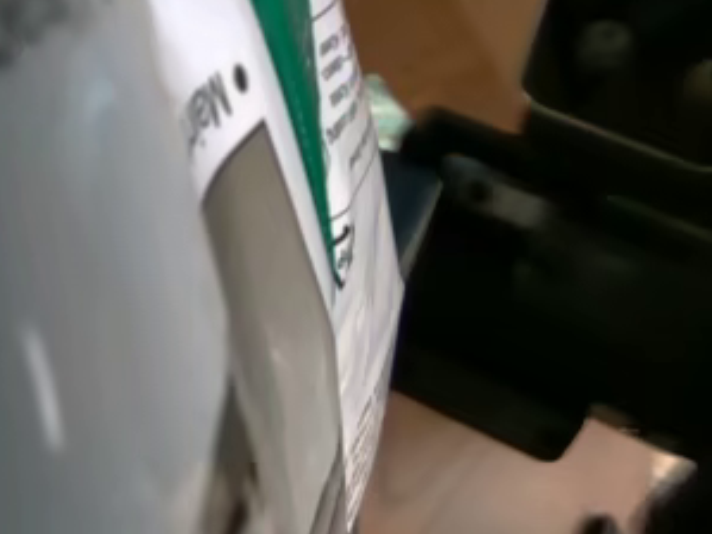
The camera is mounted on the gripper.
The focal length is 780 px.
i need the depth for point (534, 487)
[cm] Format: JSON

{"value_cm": 65.5}

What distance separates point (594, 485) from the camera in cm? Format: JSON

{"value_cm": 73.3}

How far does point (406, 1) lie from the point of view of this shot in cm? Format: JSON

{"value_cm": 83.6}

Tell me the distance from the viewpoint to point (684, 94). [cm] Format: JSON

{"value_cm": 13.7}

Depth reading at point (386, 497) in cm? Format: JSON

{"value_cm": 51.1}

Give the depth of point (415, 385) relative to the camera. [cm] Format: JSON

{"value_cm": 19.2}

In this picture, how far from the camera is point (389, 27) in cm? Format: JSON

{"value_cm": 78.3}

